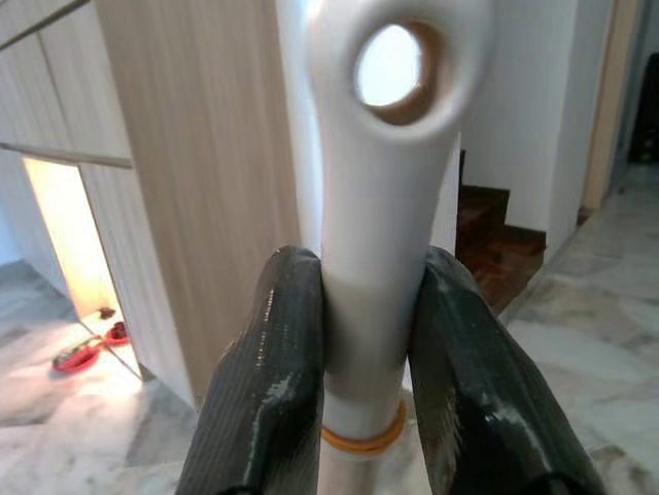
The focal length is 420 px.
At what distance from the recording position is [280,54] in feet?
3.56

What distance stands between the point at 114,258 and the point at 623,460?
1.40 meters

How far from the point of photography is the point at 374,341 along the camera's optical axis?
0.08m

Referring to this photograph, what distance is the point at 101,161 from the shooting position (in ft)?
3.28

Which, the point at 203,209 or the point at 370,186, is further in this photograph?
the point at 203,209

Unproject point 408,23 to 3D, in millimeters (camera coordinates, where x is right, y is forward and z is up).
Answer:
(11, 60, 32)

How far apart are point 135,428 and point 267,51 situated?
1.11m

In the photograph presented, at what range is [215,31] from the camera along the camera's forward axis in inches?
37.39

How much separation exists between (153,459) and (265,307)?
49.44 inches

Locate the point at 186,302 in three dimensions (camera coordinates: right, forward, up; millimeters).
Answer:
(-357, 1027, -140)

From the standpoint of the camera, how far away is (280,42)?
3.532 ft

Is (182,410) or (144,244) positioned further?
(182,410)

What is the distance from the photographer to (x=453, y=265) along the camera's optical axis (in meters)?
0.09

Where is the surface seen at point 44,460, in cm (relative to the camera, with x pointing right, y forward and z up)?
(-76.8, 111.6, -57.5)

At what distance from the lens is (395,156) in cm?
6.3

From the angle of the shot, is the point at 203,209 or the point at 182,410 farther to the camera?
the point at 182,410

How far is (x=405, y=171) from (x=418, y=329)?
0.03 meters

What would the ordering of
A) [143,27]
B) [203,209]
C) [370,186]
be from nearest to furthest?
[370,186] < [143,27] < [203,209]

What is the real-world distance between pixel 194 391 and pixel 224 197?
51.4cm

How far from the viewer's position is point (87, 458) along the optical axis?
111.5 centimetres

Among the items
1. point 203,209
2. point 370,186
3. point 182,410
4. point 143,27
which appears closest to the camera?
point 370,186

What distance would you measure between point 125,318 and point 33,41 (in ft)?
2.55

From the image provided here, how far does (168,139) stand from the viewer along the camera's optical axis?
921 mm
